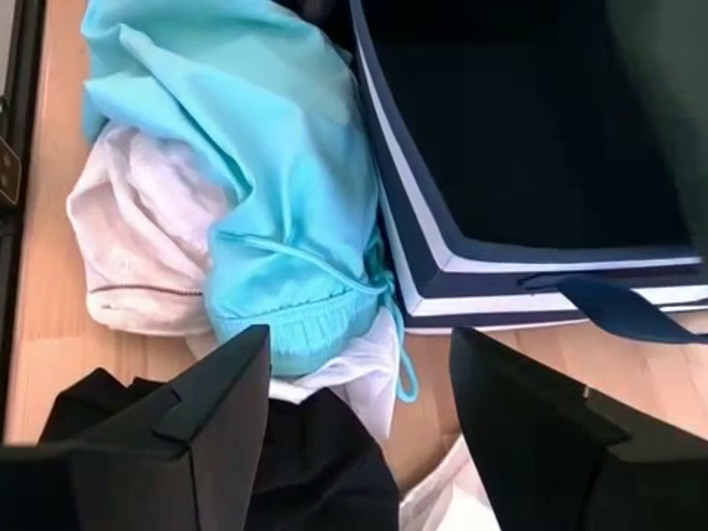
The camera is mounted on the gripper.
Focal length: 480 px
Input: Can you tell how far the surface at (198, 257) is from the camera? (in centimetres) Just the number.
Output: 32
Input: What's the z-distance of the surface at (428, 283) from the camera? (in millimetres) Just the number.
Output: 254
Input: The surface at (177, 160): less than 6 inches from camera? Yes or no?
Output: No
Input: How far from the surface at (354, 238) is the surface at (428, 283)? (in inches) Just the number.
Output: 2
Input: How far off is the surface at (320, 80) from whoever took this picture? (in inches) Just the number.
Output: 12
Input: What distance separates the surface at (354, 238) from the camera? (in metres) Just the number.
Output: 0.29
